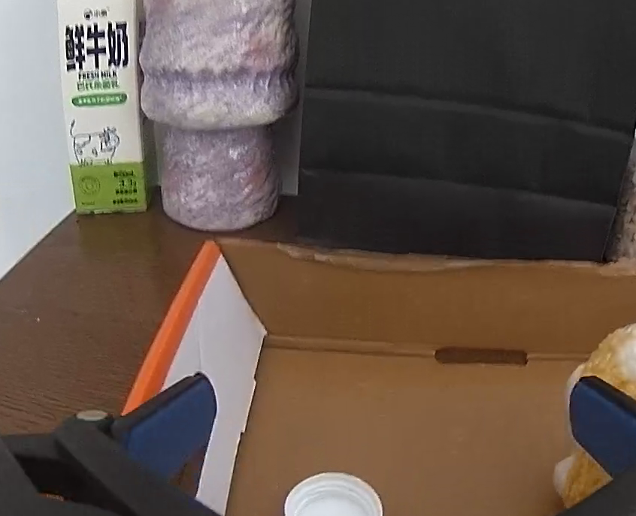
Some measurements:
The distance from the camera to the spot at (547, 376) is 0.320 metres.
Weighing the spot at (586, 218) against the spot at (431, 330) for camera distance, the nearer is the spot at (431, 330).
The spot at (533, 220) is at a depth of 0.420 metres.
In this image, the depth of the spot at (150, 426) is roughly 0.110 metres.
Relative to the camera, the spot at (248, 53) sits at a depth of 0.397 metres.
Along the camera's viewing axis, the spot at (119, 185) is 0.492 metres out.
